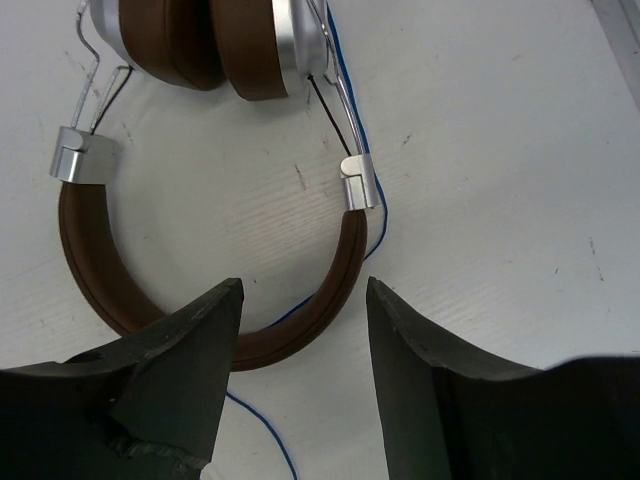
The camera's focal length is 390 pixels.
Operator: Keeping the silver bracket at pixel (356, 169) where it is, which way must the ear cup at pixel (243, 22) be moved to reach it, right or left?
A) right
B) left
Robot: A
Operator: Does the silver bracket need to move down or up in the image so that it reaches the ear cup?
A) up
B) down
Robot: A
